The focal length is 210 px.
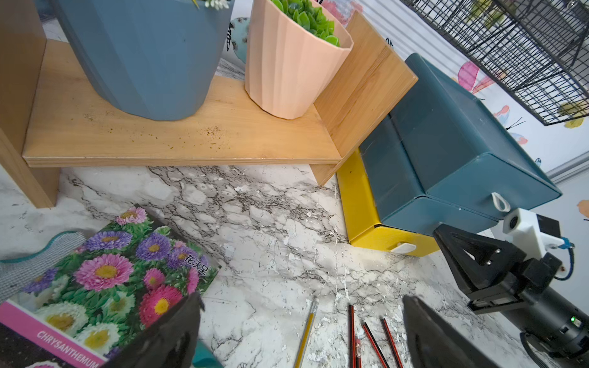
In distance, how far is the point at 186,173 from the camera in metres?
0.298

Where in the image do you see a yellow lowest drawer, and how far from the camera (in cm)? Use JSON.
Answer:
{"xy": [364, 205], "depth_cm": 32.9}

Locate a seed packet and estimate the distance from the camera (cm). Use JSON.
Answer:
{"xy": [102, 281], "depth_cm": 18.7}

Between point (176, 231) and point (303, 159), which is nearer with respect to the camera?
point (176, 231)

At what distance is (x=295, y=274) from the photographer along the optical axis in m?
0.290

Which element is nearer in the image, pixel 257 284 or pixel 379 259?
pixel 257 284

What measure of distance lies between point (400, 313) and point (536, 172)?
261 millimetres

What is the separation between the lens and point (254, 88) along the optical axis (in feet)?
0.991

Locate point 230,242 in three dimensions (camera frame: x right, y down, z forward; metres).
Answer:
(-0.081, 0.070, 0.275)

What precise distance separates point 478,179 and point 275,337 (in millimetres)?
277

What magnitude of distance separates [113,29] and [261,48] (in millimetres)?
146

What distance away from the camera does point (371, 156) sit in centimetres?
35.1

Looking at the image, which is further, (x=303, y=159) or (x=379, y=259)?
(x=379, y=259)

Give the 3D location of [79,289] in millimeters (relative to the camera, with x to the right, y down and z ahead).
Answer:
(-176, 81, 178)

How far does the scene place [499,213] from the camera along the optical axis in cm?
27.9

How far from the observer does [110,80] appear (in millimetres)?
187

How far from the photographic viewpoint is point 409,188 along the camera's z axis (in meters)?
0.261

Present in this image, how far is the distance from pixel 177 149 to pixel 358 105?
25.0 cm

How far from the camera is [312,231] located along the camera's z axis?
34.0cm
